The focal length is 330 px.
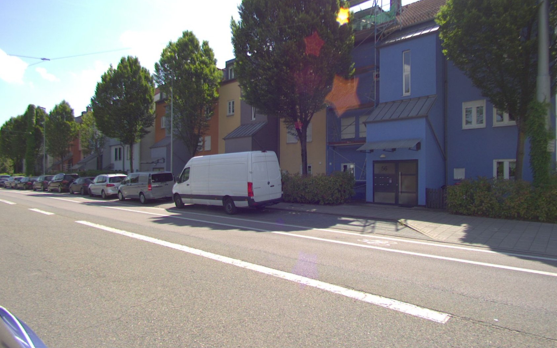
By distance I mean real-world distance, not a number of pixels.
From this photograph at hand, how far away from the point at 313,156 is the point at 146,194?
10.5 metres

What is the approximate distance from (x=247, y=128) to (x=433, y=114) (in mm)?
12773

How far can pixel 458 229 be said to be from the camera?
9.81 m

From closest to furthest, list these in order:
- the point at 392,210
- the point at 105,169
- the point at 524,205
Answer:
the point at 524,205 < the point at 392,210 < the point at 105,169

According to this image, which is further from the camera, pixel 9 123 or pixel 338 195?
pixel 9 123

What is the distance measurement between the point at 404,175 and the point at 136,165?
31.3 metres

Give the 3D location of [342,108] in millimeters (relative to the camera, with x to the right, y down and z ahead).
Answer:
(3691, -3679, 18865)

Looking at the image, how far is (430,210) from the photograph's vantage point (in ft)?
44.7

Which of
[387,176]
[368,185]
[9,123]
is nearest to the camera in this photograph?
[387,176]

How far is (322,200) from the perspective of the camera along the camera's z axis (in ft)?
52.8

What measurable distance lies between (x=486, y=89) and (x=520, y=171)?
4.16m

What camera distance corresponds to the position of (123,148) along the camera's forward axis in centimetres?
3983

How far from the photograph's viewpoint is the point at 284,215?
13.9 meters

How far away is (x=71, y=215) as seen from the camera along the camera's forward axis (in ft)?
42.0

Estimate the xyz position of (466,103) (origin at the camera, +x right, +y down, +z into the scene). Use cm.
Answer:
(889, -326, 1538)

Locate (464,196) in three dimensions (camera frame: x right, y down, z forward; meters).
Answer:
(6.80, 0.80, 11.91)

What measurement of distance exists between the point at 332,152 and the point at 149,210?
11.0 m

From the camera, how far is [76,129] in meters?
45.5

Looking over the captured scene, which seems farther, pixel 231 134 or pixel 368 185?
pixel 231 134

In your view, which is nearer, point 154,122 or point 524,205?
point 524,205

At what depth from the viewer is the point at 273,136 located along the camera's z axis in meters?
23.3

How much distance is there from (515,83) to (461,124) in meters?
3.92

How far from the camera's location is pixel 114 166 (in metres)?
41.6
